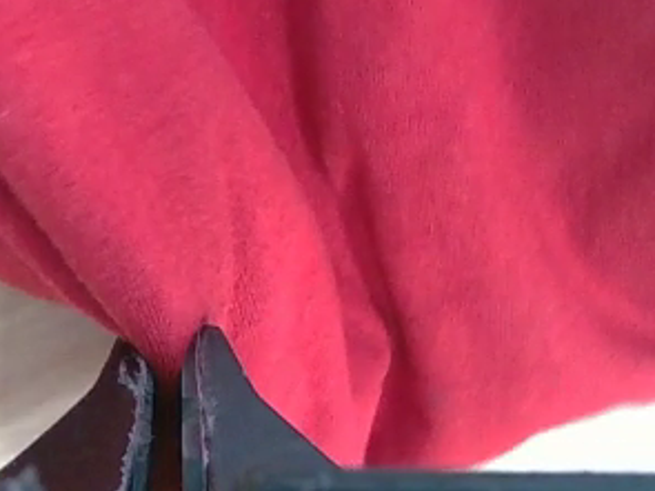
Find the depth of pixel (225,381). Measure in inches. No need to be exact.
4 in
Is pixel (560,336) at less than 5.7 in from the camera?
no
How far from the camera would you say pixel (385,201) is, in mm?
169 mm
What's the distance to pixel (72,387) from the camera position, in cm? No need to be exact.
23 cm
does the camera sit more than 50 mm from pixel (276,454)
yes
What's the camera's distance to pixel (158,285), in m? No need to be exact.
0.12 m
